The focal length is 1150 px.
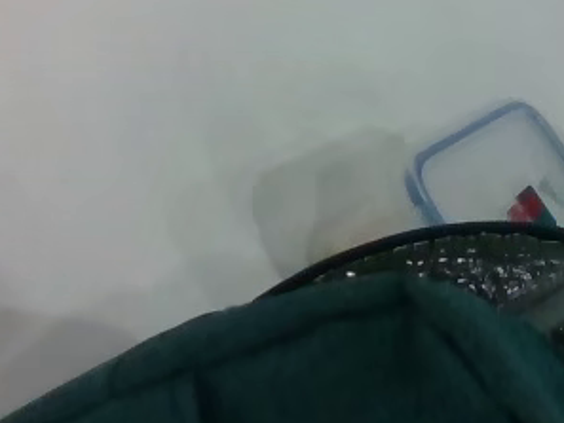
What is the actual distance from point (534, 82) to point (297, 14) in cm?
18.7

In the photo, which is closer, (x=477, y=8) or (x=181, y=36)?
(x=181, y=36)

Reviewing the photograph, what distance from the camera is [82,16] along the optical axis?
17.10 inches

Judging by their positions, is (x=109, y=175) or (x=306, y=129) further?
(x=306, y=129)

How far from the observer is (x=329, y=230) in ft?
1.557

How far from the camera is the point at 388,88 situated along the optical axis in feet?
1.813

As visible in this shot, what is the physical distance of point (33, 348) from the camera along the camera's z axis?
0.353 meters

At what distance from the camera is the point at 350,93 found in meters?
0.529

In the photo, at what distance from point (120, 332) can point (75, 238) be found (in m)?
0.035

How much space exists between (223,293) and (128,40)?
4.12 inches

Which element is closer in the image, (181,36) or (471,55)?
(181,36)

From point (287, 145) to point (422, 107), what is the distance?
0.110 meters

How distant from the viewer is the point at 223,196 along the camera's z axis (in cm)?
44.1

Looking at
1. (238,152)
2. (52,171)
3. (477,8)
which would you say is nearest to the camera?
(52,171)

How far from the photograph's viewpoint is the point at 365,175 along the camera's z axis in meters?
0.510

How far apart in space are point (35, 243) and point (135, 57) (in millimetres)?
102

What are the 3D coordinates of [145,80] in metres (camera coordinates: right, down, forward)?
(-0.051, -0.049, 0.441)

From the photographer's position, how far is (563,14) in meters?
0.714

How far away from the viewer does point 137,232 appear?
403 mm

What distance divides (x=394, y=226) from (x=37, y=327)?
0.644 feet

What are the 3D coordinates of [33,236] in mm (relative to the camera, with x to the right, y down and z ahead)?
(-78, 8, 373)

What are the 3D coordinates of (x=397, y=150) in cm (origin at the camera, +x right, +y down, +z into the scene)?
(5.4, -2.8, 53.6)

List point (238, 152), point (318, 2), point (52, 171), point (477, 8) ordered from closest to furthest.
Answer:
point (52, 171) → point (238, 152) → point (318, 2) → point (477, 8)
